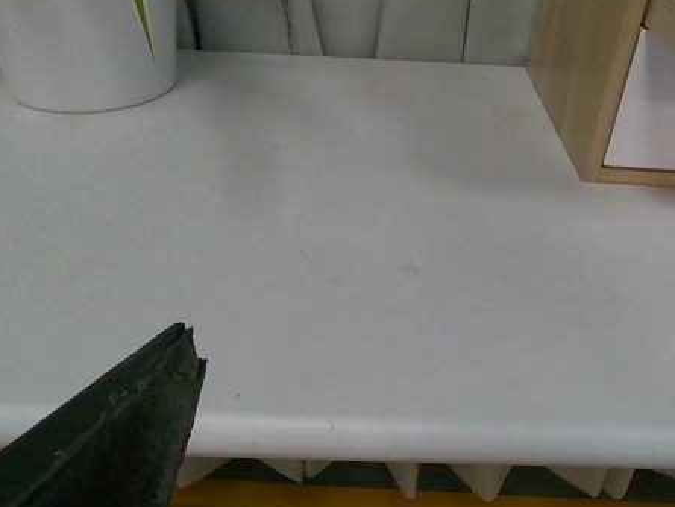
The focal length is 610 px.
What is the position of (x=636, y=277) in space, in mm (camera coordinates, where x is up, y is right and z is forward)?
(-14, 180, 352)

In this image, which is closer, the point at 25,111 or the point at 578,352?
the point at 578,352

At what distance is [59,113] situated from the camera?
0.52 metres

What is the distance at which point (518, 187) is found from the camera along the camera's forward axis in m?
0.44

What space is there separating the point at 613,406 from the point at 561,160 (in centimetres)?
25.1

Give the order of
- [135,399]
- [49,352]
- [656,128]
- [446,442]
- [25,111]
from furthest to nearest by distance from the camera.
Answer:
[25,111], [656,128], [49,352], [446,442], [135,399]

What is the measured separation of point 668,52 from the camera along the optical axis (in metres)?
0.37

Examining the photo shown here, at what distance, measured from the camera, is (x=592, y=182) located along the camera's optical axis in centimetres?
44.0

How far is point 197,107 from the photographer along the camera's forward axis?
0.54m

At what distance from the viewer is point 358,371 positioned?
0.29m

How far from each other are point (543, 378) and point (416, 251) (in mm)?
116

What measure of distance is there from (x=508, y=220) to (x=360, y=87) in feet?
0.85

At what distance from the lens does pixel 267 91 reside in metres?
0.57

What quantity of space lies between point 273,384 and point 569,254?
20.3cm

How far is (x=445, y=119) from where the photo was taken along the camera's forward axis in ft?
1.75

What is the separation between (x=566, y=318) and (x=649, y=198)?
16.4cm

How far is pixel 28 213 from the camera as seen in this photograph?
0.40 m

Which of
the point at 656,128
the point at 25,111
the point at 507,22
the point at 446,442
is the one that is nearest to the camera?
the point at 446,442

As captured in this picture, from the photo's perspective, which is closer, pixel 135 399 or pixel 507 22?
pixel 135 399

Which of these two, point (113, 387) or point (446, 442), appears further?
point (446, 442)

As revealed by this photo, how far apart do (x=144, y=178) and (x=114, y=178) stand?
21 mm

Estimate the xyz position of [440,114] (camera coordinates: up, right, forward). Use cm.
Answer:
(12.6, 9.4, 54.2)

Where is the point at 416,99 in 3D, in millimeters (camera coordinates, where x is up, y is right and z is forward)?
(148, 76, 573)
